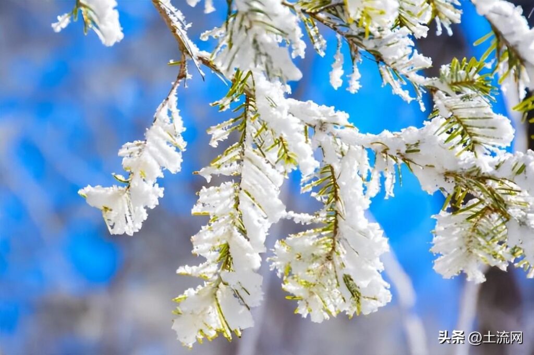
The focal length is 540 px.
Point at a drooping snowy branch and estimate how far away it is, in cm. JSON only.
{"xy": [339, 233], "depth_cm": 32.5}
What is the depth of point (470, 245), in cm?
34.3
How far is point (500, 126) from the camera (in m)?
0.29
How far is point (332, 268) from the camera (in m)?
0.33
